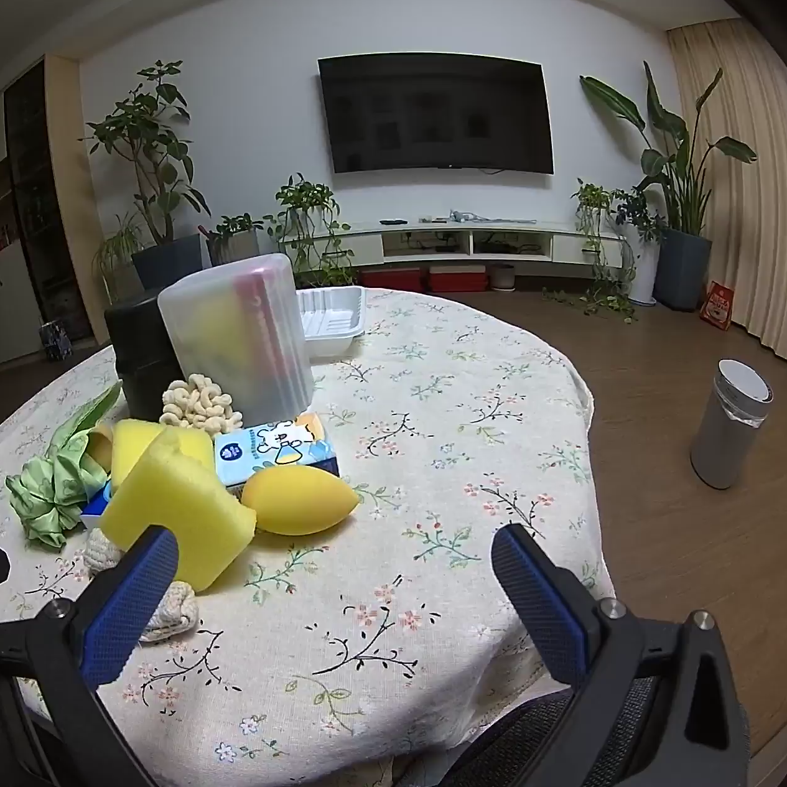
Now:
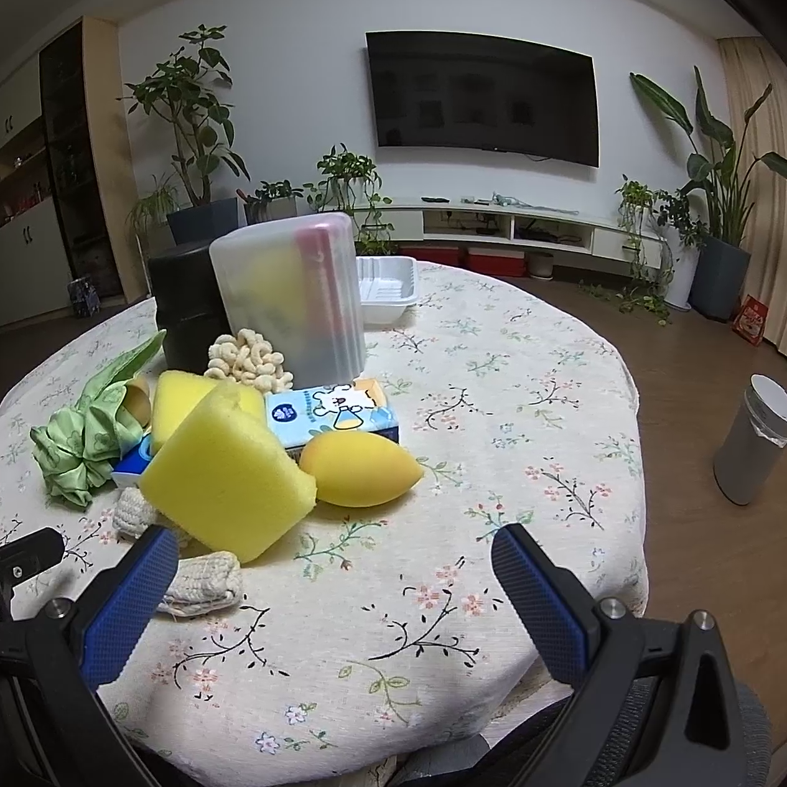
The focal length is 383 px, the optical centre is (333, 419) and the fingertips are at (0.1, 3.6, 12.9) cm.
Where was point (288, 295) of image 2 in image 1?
[231, 339]
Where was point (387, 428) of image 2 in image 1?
[324, 459]
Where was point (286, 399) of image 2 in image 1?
[233, 439]
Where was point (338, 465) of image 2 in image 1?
[276, 498]
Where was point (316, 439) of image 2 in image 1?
[256, 475]
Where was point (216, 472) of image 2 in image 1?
[162, 512]
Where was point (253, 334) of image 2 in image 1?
[202, 378]
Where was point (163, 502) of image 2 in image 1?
[122, 541]
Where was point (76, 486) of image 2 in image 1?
[50, 529]
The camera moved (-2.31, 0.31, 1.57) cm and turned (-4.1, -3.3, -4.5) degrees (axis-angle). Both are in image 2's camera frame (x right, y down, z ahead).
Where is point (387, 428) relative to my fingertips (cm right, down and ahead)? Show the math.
Same point in image 1: (324, 459)
Lens distortion: small
Corrected for the turn = (324, 459) rotated by (4.1, 3.3, 4.5) degrees = (344, 432)
Shift in x = 344 − 387 = -43 px
Pixels from centre = 344 − 333 = 11 px
Depth = (focal length × move right − pixels from centre × move ahead) / shift = (383 × (-2.31) − 11 × 1.57) / (-43) = (-884.73 − 17.27) / (-43) = -902 / (-43) = 21.0 cm
Right of the camera = (x − centre x) × depth / focal length = (387 − 333) × 21.0 / 383 = 3.0 cm
Down from the camera = (y − centre y) × depth / focal length = (428 − 419) × 21.0 / 383 = 0.5 cm
Offset = (right, down, depth) − fingertips = (3.0, 0.5, 21.0) − (0.1, 3.6, 12.9) = (2.9, -3.1, 8.1) cm
Would the fingertips close on that exact spot? no
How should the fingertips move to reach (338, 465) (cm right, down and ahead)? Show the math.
Same point in image 1: (276, 498)
Lens distortion: small
Corrected for the turn = (276, 498) rotated by (4.1, 3.3, 4.5) degrees = (294, 466)
Shift in x = 294 − 338 = -44 px
Pixels from centre = 294 − 333 = -39 px
Depth = (focal length × move right − pixels from centre × move ahead) / shift = (383 × (-2.31) − (-39) × 1.57) / (-44) = (-884.73 − (-61.23)) / (-44) = -823.5 / (-44) = 18.7 cm
Right of the camera = (x − centre x) × depth / focal length = (338 − 333) × 18.7 / 383 = 0.2 cm
Down from the camera = (y − centre y) × depth / focal length = (465 − 419) × 18.7 / 383 = 2.2 cm
Offset = (right, down, depth) − fingertips = (0.2, 2.2, 18.7) − (0.1, 3.6, 12.9) = (0.1, -1.4, 5.8) cm
Would the fingertips close on that exact spot? no
